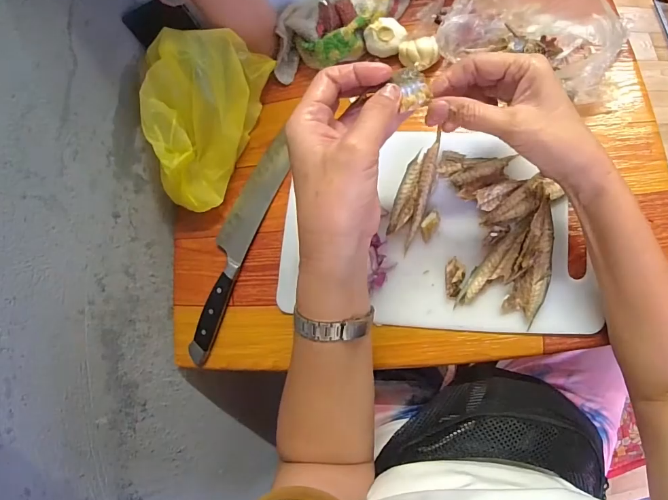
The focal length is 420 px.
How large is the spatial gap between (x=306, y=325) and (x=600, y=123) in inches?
13.71

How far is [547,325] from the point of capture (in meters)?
0.34

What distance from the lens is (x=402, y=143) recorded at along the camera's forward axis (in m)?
0.41

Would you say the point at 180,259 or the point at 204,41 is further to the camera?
the point at 180,259

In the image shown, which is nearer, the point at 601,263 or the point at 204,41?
the point at 601,263

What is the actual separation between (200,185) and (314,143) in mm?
230

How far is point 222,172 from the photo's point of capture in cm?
45.4

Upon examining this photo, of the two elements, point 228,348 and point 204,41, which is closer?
point 204,41

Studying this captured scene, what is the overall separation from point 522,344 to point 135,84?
50.0 cm

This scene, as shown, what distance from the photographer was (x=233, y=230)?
18.20 inches

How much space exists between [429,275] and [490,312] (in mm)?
68

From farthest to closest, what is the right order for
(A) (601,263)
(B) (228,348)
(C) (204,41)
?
(B) (228,348) → (C) (204,41) → (A) (601,263)

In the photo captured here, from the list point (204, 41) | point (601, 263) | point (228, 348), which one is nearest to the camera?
point (601, 263)

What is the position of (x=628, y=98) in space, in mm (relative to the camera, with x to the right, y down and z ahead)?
(309, -161, 344)

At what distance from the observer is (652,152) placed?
32.8 cm

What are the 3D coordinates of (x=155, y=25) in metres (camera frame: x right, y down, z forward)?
(-0.217, -0.241, 0.395)

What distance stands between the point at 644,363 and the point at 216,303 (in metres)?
0.42

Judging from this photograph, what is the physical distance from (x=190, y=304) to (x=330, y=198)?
0.936ft

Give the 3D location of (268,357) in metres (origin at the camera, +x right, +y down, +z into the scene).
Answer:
(-0.075, 0.117, 0.446)

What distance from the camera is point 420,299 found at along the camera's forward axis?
391 millimetres

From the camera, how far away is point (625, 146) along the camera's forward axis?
1.116ft

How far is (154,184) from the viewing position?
47.1 cm

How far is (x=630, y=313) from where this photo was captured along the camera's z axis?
0.27 metres
